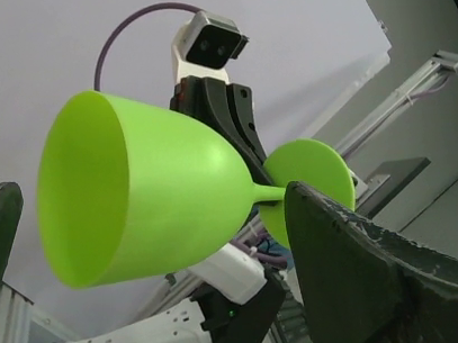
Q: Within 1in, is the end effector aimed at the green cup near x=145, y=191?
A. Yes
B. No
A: A
